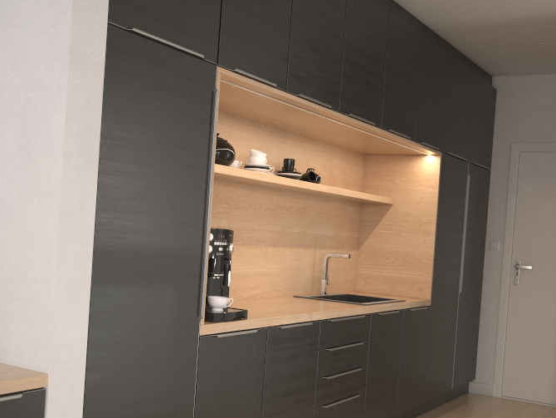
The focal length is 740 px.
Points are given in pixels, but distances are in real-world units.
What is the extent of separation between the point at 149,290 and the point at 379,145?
257 centimetres

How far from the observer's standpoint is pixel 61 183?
236 centimetres

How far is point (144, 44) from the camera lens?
8.71 feet

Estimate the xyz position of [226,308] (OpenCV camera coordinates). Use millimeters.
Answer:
(-234, 451, 3318)

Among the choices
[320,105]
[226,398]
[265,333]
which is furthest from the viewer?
[320,105]

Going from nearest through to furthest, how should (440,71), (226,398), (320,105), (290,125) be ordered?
(226,398), (320,105), (290,125), (440,71)

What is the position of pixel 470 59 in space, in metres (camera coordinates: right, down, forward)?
(1.51, -1.16, 5.76)

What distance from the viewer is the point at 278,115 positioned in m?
4.01

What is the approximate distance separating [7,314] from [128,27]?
1.05 m

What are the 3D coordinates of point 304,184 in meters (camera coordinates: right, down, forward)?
(0.15, -0.14, 4.28)

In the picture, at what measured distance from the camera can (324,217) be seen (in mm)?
5017

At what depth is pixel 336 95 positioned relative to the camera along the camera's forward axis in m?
3.86

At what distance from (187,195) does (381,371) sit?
2175 mm

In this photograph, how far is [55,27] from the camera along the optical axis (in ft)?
7.90

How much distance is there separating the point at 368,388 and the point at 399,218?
144 cm

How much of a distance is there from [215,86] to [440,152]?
8.50 ft

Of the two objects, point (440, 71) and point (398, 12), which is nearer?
point (398, 12)

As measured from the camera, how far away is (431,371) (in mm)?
5240

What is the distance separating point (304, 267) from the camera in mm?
4830

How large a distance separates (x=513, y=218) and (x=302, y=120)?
2.77 meters

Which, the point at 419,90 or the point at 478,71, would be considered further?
the point at 478,71

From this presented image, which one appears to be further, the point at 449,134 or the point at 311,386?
the point at 449,134

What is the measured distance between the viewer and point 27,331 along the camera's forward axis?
7.87 feet
